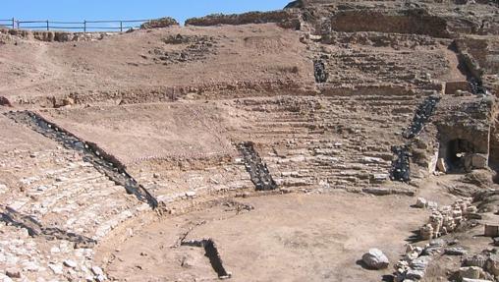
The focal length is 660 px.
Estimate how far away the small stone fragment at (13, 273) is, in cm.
1244.9
